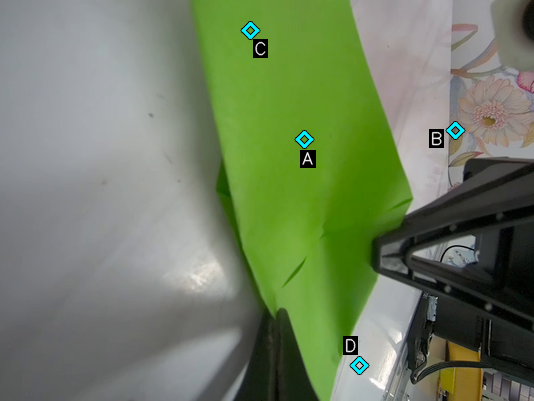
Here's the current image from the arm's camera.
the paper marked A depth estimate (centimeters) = 8
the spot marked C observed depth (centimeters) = 6
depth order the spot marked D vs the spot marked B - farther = spot marked B
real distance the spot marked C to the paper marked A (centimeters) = 4
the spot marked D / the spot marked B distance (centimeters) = 57
